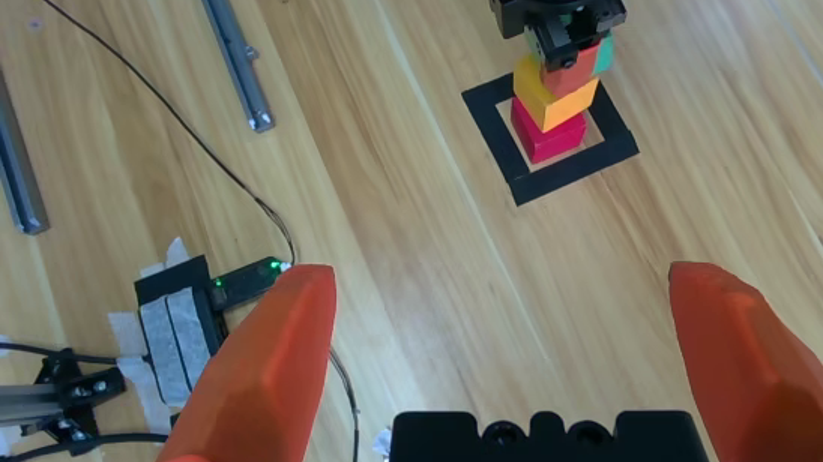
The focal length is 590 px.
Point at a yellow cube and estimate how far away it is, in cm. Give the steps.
Position in the image: (548, 110)
Endpoints: (514, 84), (584, 110)
Size in the image = √((584 − 514)² + (110 − 84)²) = 75 px
Physical size ≈ 5.0 cm
Distance = focal length × physical size ÷ size in the image = 590 × 5.0 ÷ 75 = 39.3 cm
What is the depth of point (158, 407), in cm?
41.6
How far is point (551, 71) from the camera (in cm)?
27.7
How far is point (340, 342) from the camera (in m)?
0.42
